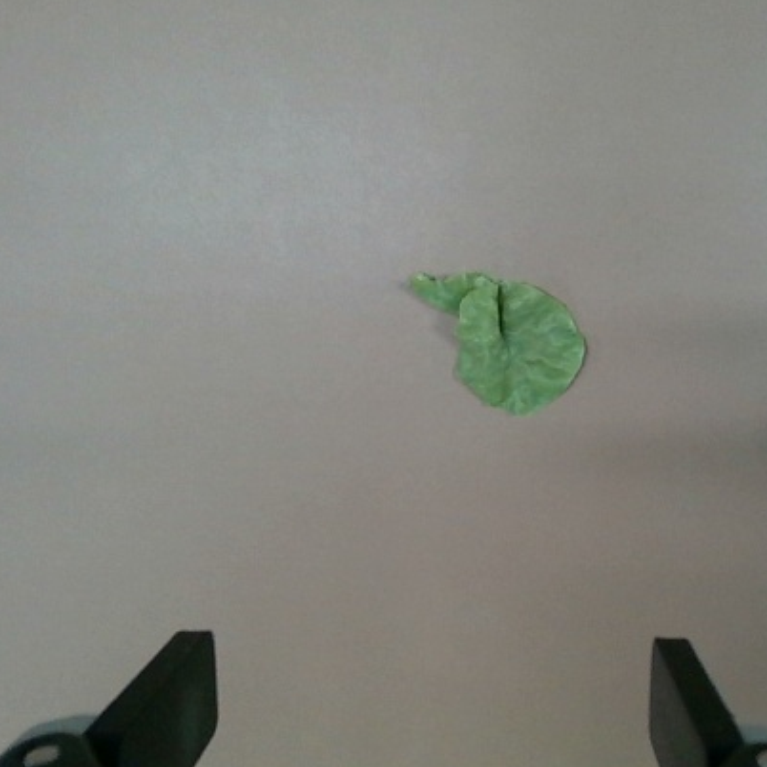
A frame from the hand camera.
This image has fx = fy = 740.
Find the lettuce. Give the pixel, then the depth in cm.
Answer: (506, 340), 59.2 centimetres
